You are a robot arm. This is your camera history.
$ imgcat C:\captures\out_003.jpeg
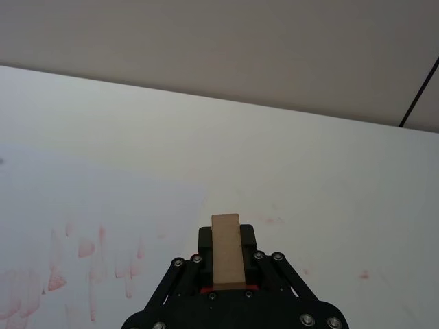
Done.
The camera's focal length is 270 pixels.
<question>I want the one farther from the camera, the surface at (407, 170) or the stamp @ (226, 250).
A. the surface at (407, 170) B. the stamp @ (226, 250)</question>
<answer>A.</answer>
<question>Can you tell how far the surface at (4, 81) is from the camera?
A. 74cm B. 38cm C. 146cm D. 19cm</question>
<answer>B.</answer>
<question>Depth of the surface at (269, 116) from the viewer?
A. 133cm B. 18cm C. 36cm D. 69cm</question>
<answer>C.</answer>
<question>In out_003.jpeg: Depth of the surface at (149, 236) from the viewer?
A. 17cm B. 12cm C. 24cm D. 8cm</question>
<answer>C.</answer>
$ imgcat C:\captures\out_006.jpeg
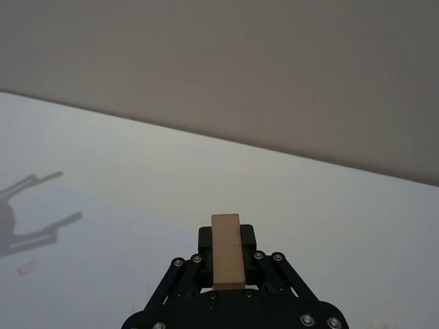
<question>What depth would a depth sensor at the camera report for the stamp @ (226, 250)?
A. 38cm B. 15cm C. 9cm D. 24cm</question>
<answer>B.</answer>
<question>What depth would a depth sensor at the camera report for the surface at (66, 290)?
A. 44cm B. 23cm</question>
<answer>B.</answer>
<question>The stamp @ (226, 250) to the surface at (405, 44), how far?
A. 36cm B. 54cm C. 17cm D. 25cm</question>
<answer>D.</answer>
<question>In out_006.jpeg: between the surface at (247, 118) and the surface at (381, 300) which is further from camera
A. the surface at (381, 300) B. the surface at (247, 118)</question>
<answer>B.</answer>
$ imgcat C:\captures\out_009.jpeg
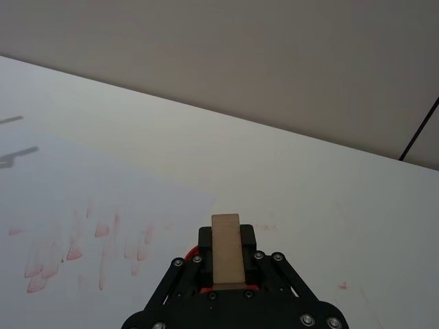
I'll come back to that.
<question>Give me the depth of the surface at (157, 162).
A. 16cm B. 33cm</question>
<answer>B.</answer>
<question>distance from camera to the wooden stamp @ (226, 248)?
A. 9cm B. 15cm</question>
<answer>B.</answer>
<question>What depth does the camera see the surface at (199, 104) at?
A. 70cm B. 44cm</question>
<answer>B.</answer>
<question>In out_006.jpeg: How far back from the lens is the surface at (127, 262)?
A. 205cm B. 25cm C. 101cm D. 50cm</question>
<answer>B.</answer>
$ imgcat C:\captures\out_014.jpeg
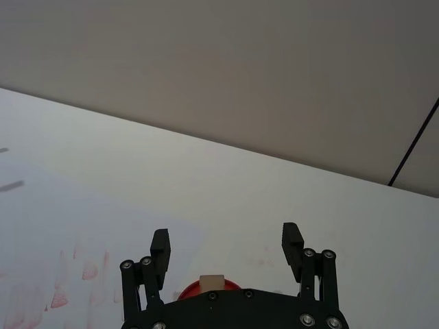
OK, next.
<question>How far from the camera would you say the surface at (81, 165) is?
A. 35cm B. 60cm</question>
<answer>A.</answer>
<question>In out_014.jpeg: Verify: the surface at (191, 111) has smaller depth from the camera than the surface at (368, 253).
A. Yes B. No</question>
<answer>B.</answer>
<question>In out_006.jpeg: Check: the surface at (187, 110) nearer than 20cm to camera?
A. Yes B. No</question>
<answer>B.</answer>
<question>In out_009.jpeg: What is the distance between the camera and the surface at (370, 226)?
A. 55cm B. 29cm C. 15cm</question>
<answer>B.</answer>
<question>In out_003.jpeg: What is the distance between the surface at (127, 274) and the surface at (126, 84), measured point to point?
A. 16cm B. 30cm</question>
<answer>B.</answer>
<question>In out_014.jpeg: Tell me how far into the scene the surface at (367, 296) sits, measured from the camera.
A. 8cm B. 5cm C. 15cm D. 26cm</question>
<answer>D.</answer>
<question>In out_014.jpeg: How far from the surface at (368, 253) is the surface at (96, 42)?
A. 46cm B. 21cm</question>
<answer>A.</answer>
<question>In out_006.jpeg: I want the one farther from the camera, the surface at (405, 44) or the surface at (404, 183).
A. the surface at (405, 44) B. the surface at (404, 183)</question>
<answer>B.</answer>
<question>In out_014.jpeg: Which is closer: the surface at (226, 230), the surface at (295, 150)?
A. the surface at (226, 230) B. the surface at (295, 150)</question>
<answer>A.</answer>
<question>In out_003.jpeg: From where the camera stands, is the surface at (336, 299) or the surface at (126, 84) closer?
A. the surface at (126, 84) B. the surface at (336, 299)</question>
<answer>B.</answer>
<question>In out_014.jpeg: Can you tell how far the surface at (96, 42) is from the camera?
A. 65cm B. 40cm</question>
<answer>B.</answer>
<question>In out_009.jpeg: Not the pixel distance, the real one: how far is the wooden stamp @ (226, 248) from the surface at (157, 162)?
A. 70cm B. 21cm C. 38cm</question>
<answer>B.</answer>
